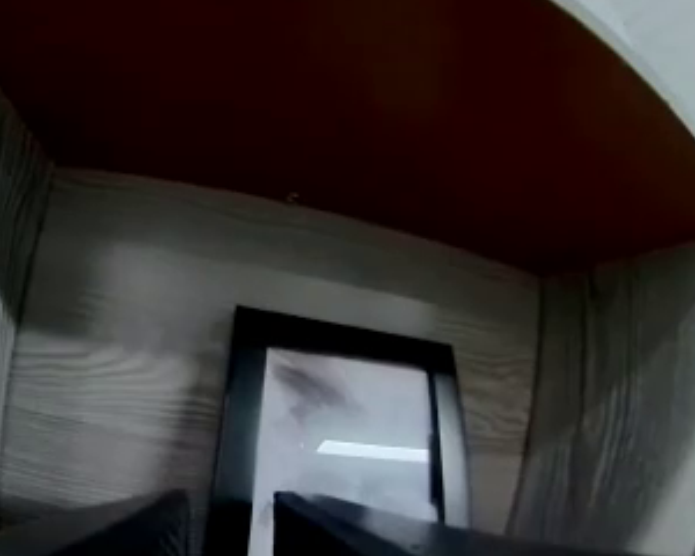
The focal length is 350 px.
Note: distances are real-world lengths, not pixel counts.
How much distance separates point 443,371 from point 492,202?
8.1 cm

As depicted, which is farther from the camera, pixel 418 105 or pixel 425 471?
pixel 425 471

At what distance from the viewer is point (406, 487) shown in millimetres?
140

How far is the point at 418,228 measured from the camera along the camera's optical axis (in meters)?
0.192

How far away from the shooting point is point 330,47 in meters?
0.086

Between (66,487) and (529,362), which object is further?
(529,362)

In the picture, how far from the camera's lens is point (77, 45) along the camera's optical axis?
71 mm

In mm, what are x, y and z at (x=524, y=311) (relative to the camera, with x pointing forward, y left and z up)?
(228, -114, -19)

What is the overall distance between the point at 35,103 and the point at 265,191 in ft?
0.345

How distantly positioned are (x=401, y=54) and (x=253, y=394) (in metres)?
0.123

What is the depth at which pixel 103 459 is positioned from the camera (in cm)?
11.6

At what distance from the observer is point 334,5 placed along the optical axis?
73 mm

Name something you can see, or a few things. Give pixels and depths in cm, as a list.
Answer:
- back wall (116, 309): 13.2 cm

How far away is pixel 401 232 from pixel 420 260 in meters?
0.018

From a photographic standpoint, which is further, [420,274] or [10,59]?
[420,274]

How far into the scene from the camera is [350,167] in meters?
0.143

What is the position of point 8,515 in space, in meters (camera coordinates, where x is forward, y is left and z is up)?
(0.089, 0.151, -0.112)

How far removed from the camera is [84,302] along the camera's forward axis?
12.6 cm
